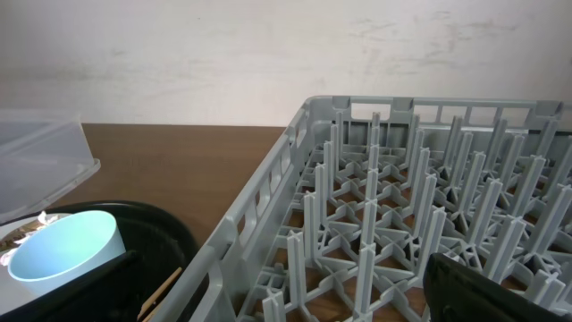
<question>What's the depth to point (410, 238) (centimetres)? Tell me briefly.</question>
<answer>The distance from the camera to point (410, 238) is 30.7 cm.</answer>
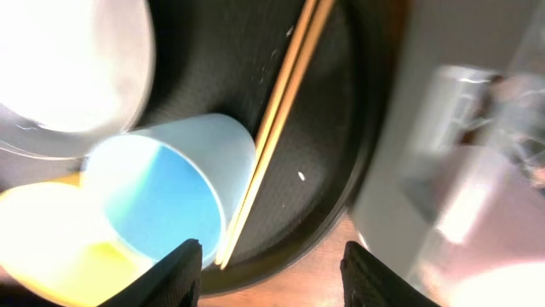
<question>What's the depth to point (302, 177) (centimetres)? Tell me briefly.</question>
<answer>The distance from the camera to point (302, 177) is 21.2 cm.</answer>
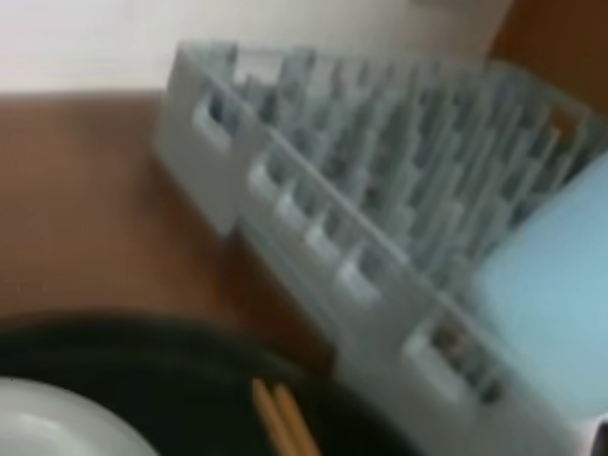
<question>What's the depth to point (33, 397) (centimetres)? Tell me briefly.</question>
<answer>The distance from the camera to point (33, 397) is 35.3 cm.</answer>
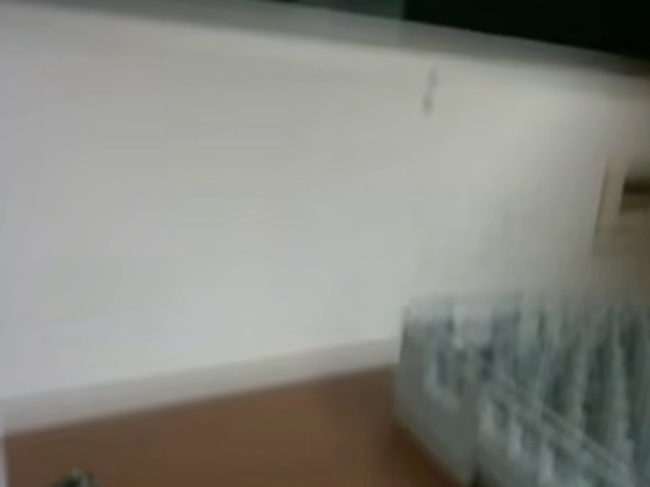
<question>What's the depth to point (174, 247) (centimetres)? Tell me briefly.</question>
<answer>The distance from the camera to point (174, 247) is 65.2 cm.</answer>
